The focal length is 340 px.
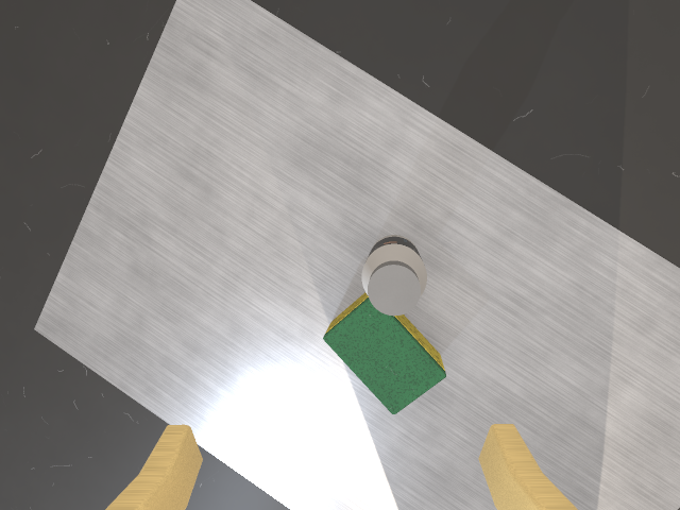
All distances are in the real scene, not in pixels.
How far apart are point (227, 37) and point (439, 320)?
303 millimetres

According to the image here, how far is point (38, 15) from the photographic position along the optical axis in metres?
0.32

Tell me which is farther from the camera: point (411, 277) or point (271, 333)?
point (271, 333)

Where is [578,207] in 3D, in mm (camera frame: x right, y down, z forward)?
(188, -37, 269)

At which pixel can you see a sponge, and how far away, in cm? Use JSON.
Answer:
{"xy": [385, 354], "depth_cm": 27.3}

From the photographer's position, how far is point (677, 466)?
288 mm

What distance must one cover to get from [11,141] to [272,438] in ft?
1.29

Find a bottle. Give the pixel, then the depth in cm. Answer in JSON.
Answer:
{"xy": [394, 276], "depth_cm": 19.3}

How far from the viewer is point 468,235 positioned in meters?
0.29

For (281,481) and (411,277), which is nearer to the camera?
(411,277)

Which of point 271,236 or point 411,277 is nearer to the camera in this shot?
point 411,277

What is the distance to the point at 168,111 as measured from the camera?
309 millimetres

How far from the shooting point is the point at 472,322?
296mm

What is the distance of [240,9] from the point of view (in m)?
0.29

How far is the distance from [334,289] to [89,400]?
11.97 inches

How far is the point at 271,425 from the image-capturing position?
13.52 inches

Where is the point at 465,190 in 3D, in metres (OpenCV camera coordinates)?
(0.103, -0.053, 0.280)

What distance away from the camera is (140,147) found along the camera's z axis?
319mm

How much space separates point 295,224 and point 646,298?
0.29 metres
